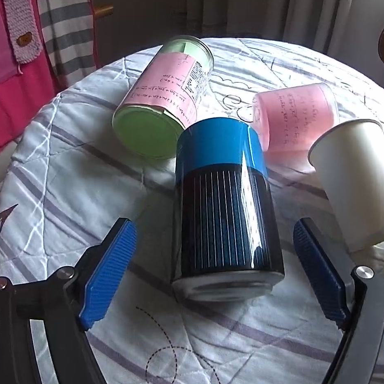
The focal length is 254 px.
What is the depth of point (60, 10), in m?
0.656
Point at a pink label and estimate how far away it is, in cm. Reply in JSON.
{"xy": [163, 97], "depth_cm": 18.7}
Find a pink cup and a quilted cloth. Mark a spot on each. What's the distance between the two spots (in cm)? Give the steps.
Pink cup: pixel (295, 118), depth ≈ 20.2 cm
Quilted cloth: pixel (75, 196), depth ≈ 19.3 cm
Offset across the image ≈ 19.8 cm
Depth offset = 20.2 - 19.3 = 0.9 cm
Total distance = √(offset across the image² + depth offset²) = √(19.8² + 0.9²) = 19.8 cm
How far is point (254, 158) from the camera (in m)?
0.160
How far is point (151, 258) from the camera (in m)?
0.165
